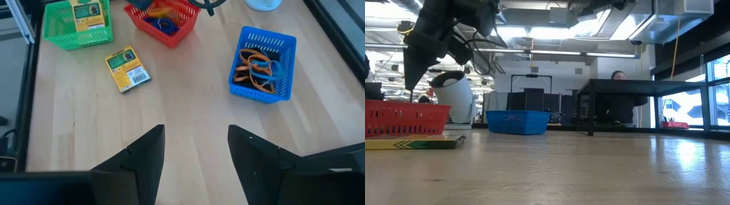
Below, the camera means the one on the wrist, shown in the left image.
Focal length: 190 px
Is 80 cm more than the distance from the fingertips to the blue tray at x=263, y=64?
yes
